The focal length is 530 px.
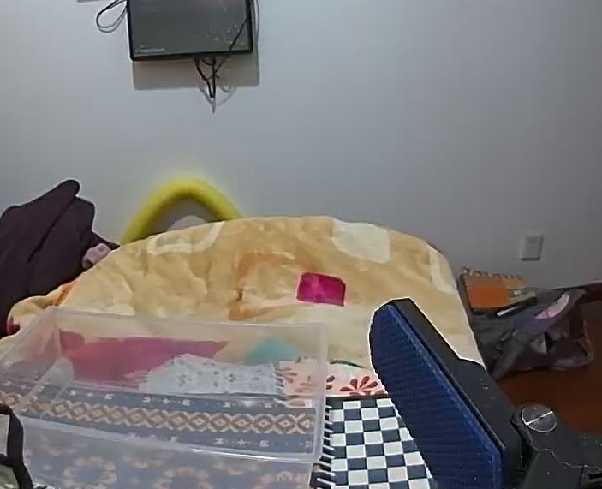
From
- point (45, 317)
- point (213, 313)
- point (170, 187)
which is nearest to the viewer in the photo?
point (45, 317)

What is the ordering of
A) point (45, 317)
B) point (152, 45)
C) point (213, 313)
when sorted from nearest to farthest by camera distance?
point (45, 317)
point (213, 313)
point (152, 45)

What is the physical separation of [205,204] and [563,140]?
1.32 meters

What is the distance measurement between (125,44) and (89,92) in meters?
0.21

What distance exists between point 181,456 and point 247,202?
4.907ft

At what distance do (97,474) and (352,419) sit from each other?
0.694 feet

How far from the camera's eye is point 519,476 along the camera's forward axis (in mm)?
77

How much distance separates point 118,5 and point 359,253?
3.851 feet

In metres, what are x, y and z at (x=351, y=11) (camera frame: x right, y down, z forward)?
(0.191, -0.722, 1.580)

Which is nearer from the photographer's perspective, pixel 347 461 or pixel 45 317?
pixel 347 461

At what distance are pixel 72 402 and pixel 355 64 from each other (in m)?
1.45

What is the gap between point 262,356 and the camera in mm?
455

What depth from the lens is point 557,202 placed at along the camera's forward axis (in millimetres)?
1836

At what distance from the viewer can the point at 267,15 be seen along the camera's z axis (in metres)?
1.57

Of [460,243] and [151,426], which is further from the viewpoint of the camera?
[460,243]

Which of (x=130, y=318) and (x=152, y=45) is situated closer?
(x=130, y=318)

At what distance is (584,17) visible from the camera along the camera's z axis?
1.62m

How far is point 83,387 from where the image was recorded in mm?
460

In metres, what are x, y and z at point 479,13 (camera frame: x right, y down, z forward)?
(0.645, -0.723, 1.598)

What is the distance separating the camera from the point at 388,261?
1.00m

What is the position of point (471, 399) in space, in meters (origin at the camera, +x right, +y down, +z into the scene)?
(0.033, 0.029, 0.093)

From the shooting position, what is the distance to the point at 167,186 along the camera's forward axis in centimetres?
172.7

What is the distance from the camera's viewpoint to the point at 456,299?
37.20 inches
